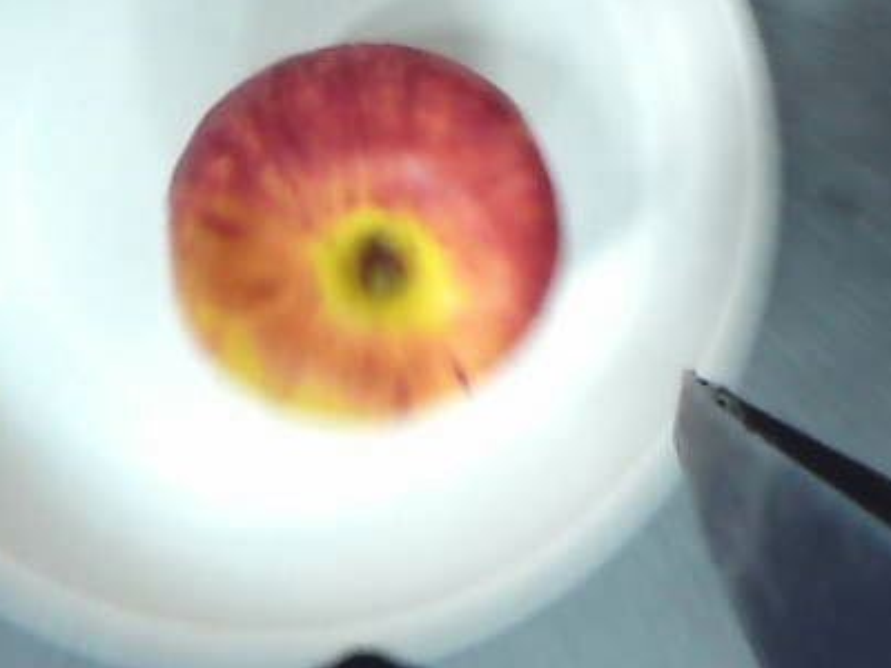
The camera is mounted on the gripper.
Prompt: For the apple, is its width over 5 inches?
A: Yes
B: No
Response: B

